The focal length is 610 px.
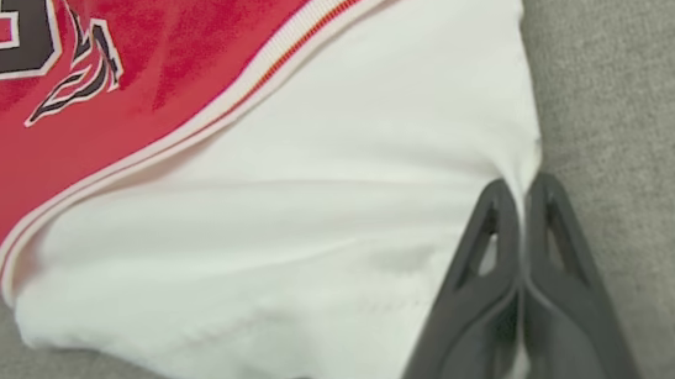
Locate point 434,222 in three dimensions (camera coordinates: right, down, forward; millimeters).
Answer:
(18, 6, 113)

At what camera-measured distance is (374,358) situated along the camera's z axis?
11.0 centimetres

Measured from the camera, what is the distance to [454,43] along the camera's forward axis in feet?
0.443

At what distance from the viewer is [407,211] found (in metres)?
0.117

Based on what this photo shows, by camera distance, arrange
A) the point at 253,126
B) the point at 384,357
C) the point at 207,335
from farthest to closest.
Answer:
the point at 253,126
the point at 207,335
the point at 384,357

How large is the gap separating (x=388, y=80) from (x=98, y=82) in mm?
115

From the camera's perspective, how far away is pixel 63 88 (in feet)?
0.749

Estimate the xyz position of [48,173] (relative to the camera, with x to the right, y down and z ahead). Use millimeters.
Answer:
(-76, -5, 193)

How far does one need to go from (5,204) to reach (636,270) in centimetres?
17.0

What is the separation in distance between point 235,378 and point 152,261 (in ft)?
0.118

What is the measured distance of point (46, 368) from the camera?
0.554 ft

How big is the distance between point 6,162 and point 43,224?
0.186 feet

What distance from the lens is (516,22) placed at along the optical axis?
129 mm

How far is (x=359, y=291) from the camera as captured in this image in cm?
11.5

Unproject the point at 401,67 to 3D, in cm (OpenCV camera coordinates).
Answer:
(1.4, -2.8, 14.0)

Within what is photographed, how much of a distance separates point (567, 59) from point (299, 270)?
7.1cm

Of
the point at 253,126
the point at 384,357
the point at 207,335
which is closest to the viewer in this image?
the point at 384,357

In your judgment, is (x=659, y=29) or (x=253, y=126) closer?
(x=659, y=29)

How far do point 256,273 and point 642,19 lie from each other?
0.317 feet

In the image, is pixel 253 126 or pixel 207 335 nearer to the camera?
pixel 207 335

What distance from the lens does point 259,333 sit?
124 millimetres

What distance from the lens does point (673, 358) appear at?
80mm

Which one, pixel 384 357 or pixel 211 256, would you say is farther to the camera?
pixel 211 256
